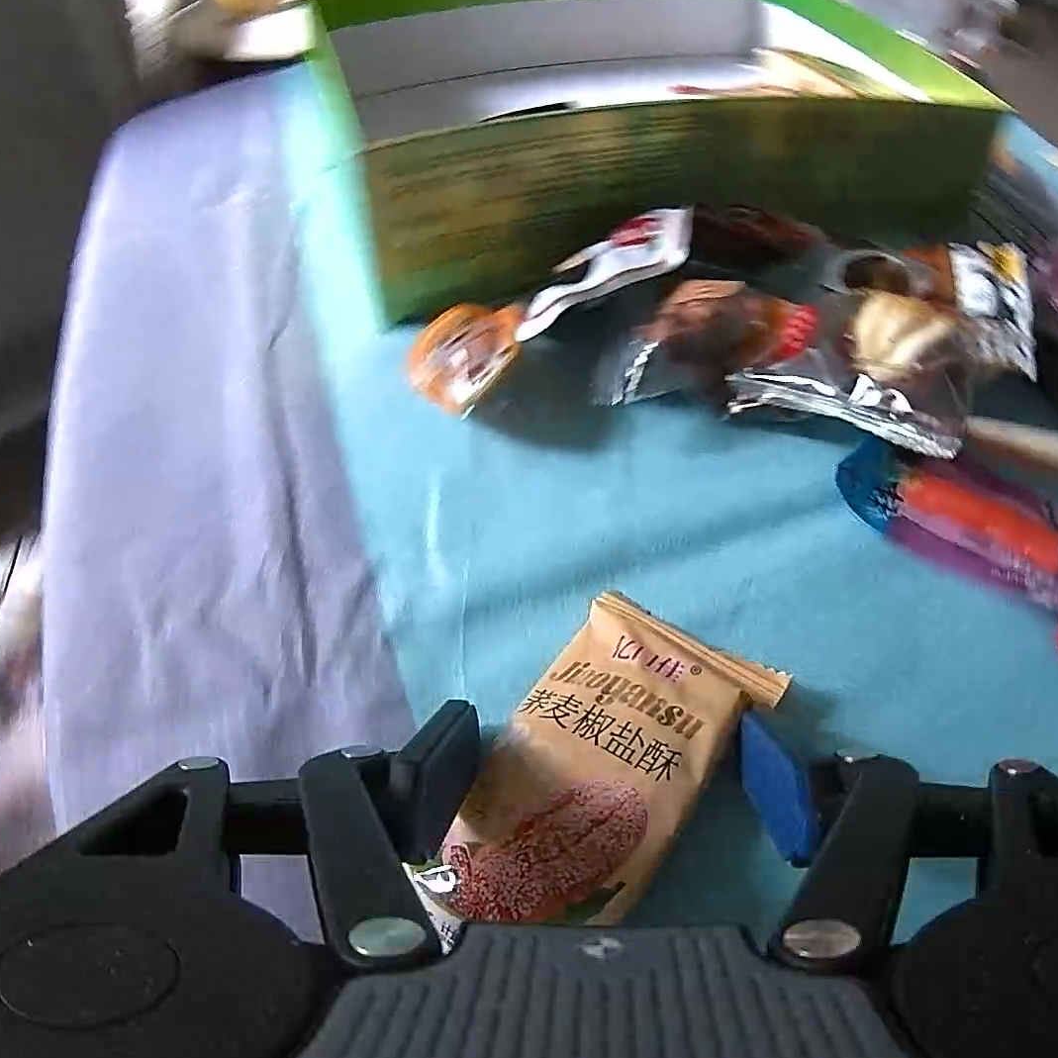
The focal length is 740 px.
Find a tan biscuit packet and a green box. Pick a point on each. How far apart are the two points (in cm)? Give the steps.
Tan biscuit packet: at (589, 785), depth ≈ 14.3 cm
Green box: at (467, 209), depth ≈ 21.3 cm
Offset in the image plane ≈ 15.9 cm
Depth offset = 21.3 - 14.3 = 7.0 cm
Distance = √(offset in the image plane² + depth offset²) = √(15.9² + 7.0²) = 17.4 cm
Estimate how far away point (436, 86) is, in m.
0.343
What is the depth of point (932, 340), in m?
0.190
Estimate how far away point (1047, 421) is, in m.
0.236
